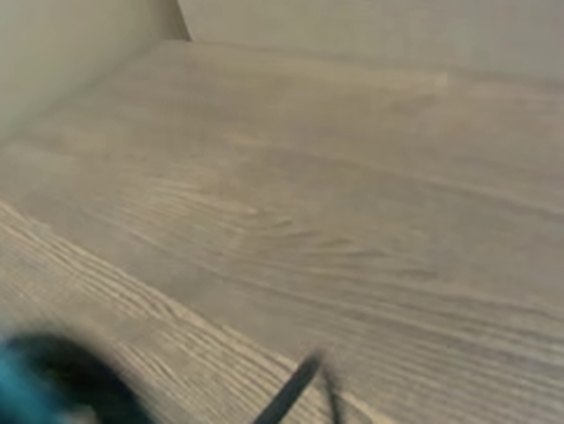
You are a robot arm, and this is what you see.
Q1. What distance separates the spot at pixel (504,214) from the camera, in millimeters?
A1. Approx. 595mm

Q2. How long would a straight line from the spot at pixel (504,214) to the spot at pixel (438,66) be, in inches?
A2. Approx. 10.3in

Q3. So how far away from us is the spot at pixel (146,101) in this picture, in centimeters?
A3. Approx. 96.0cm

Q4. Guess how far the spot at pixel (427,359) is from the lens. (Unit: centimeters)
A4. Approx. 49.6cm

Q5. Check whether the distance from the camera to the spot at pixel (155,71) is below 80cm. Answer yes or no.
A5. No

